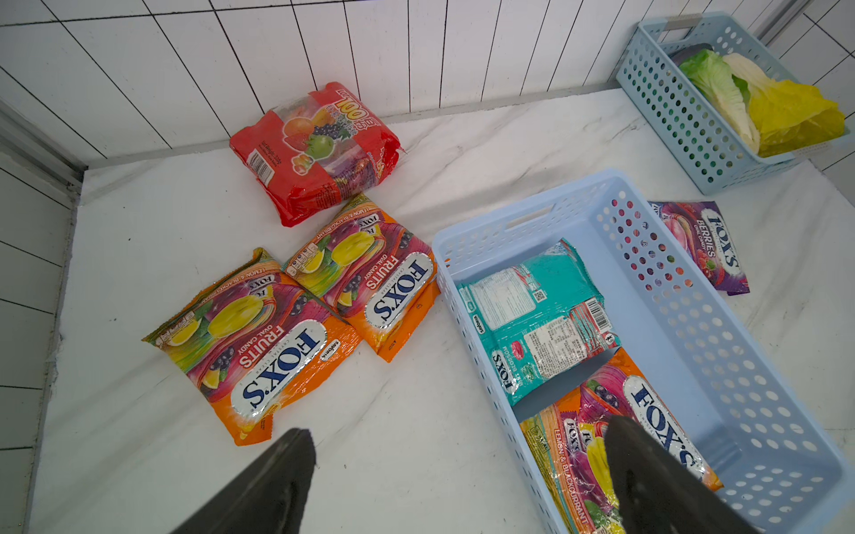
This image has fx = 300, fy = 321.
Operator: If you stood opposite the camera facing the lens, which side is the basket at (779, 464) on, left or right?
Robot: left
Operator: Relative to the basket at (779, 464), is the camera's pointing error a rightward one?
Robot: no
